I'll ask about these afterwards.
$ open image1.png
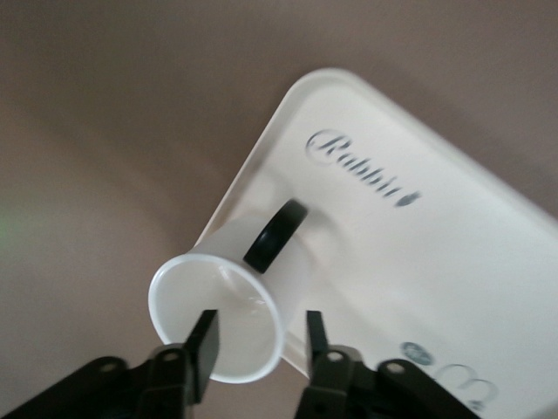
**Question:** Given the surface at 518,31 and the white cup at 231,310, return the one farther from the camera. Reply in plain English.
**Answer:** Comparing the white cup at 231,310 and the surface at 518,31, the more distant object is the white cup at 231,310.

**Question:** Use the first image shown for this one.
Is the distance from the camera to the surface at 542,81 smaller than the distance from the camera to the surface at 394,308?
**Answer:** yep

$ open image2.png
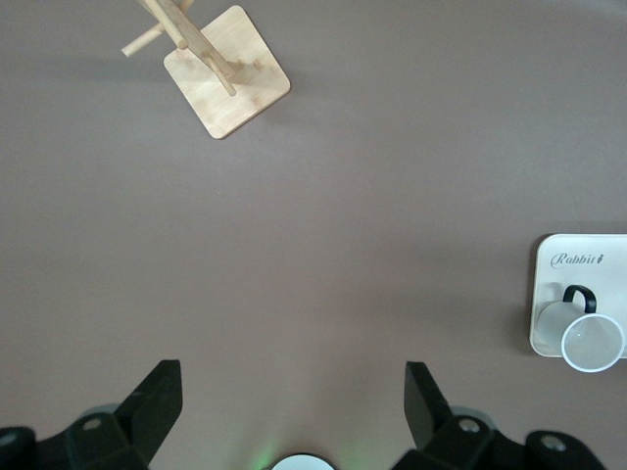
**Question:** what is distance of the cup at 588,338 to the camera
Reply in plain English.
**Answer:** Seen from the camera, the cup at 588,338 lies at a depth of 636 millimetres.

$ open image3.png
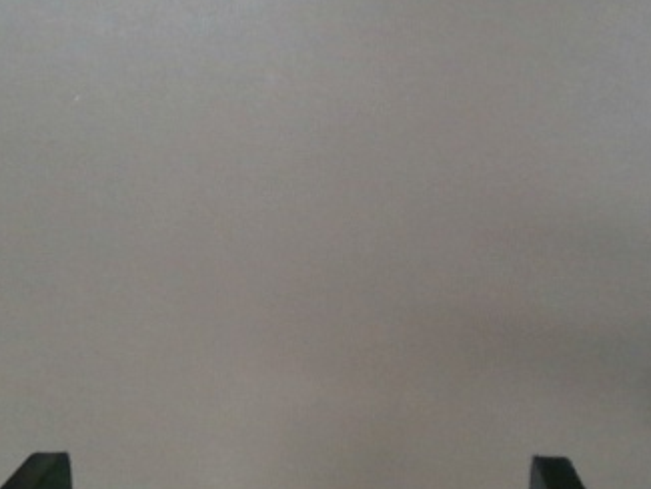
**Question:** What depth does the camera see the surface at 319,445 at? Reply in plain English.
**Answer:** The picture puts the surface at 319,445 at a depth of 695 millimetres.

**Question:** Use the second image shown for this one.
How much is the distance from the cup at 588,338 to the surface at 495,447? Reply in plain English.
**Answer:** The actual distance between the cup at 588,338 and the surface at 495,447 is close to 686 millimetres.

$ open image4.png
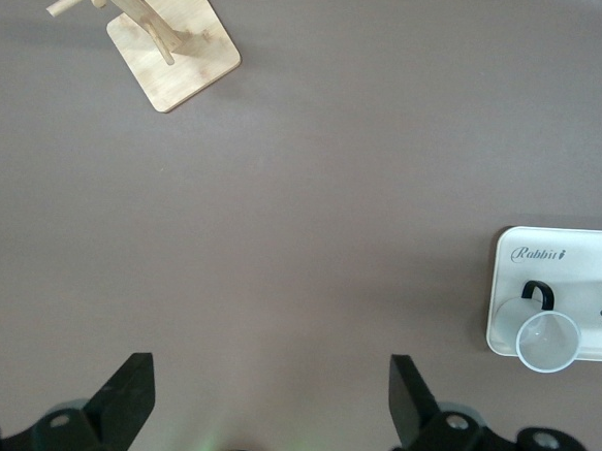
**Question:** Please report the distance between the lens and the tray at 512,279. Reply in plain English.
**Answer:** The camera is separated from the tray at 512,279 by 660 millimetres.

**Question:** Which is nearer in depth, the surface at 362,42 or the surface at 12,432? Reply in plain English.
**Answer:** Depth-wise, of the surface at 362,42 and the surface at 12,432, the nearer is the surface at 362,42.

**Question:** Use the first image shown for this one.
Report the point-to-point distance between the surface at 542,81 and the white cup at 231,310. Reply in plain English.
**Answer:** A string stretched from the surface at 542,81 to the white cup at 231,310 would measure 260 millimetres.

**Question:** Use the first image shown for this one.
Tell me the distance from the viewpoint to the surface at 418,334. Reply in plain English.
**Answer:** The surface at 418,334 has a depth from the camera of 264 millimetres.

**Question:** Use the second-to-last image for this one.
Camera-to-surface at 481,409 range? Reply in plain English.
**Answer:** The distance between the lens and the surface at 481,409 is 678 millimetres.

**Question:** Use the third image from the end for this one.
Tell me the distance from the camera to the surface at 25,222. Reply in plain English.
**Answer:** Relative to the camera, the surface at 25,222 sits at a depth of 691 millimetres.

